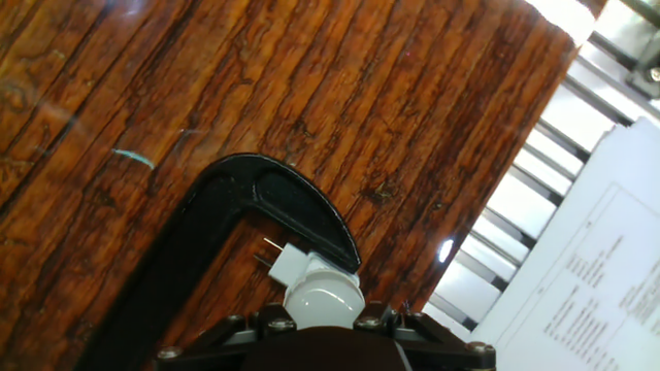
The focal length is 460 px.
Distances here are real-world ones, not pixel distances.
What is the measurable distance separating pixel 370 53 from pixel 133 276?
0.248 meters

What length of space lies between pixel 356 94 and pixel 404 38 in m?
0.056

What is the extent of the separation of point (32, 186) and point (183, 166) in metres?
0.115

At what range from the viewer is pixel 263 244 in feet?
1.187

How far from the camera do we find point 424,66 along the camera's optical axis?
35.8cm

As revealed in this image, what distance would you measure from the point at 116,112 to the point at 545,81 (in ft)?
1.080

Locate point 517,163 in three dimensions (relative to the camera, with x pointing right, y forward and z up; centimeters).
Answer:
(14.3, 36.3, 1.4)

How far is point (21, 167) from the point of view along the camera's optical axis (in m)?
0.357

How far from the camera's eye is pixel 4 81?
0.354 metres

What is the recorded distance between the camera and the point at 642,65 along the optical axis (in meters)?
0.354

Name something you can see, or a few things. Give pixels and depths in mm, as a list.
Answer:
- white socket block (290, 270): 348 mm
- light bulb (324, 297): 227 mm
- black C-clamp (237, 196): 346 mm

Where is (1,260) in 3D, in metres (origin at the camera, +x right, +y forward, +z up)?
(-0.255, 0.359, -0.061)

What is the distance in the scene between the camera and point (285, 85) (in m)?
0.357

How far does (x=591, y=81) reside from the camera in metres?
0.361

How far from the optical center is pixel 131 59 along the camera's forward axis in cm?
35.5
